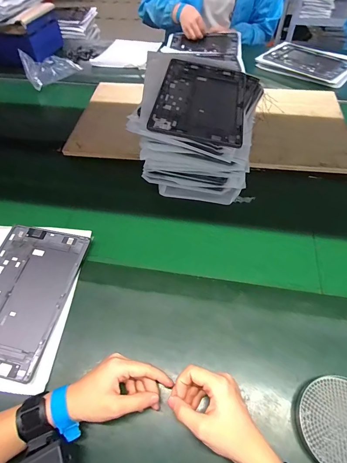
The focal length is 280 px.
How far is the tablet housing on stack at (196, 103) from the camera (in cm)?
55.5
